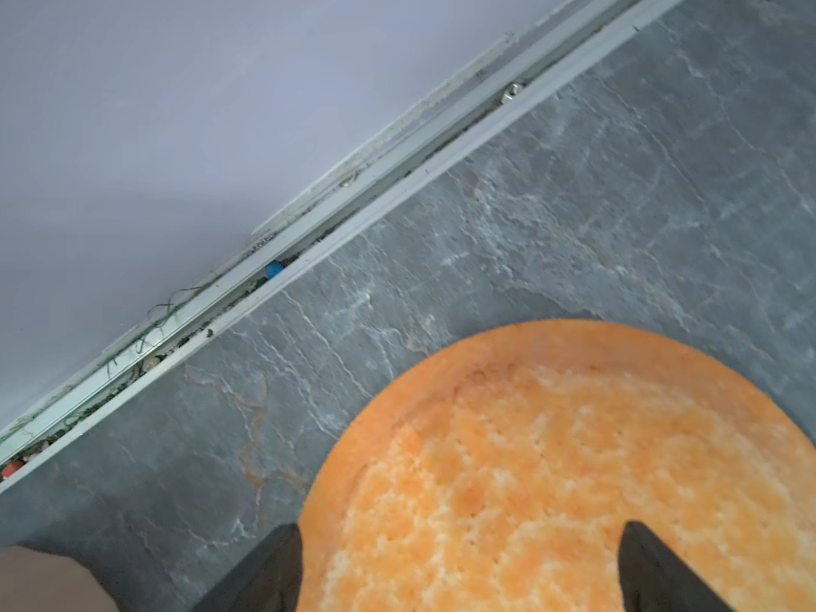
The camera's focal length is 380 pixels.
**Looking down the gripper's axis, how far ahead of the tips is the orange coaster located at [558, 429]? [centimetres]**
5.0 centimeters

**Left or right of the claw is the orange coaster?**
Right

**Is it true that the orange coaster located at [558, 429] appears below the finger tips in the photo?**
No

